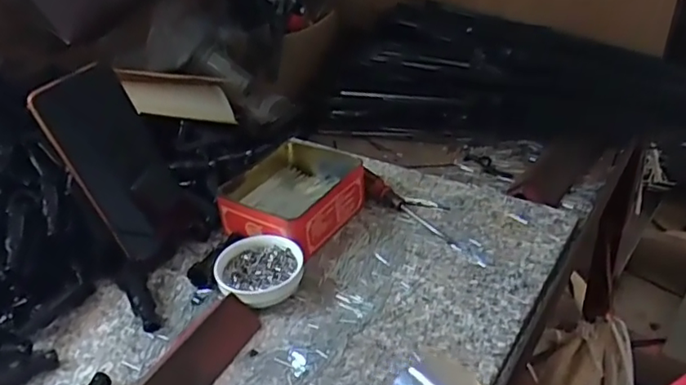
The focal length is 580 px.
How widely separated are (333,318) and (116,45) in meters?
0.430

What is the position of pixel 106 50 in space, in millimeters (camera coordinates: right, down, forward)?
(-276, -166, 673)

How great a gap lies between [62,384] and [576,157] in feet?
1.888

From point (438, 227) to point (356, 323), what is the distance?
0.146 m

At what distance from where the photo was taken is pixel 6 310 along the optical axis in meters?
0.460

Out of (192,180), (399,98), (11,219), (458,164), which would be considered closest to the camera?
(11,219)

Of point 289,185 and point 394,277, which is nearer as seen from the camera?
point 394,277

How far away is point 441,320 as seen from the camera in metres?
0.453

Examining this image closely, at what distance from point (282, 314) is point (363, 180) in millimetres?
167

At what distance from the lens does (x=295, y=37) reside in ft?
2.709

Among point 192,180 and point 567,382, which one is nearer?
point 192,180

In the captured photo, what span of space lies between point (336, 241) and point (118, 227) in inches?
8.22

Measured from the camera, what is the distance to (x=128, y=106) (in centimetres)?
51.4

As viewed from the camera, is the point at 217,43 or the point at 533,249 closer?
the point at 533,249

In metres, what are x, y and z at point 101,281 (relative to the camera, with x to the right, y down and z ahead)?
(-0.217, 0.080, 0.518)

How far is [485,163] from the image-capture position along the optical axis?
2.293 ft

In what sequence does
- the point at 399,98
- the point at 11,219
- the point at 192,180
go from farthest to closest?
the point at 399,98 > the point at 192,180 > the point at 11,219

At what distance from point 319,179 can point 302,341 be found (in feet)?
0.726

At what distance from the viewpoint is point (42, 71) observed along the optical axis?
26.08 inches

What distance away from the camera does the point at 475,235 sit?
0.541 metres

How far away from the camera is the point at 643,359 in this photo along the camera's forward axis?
1234mm

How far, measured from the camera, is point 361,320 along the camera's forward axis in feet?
1.496

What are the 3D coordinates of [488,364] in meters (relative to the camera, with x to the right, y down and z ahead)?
(0.104, 0.123, 0.412)
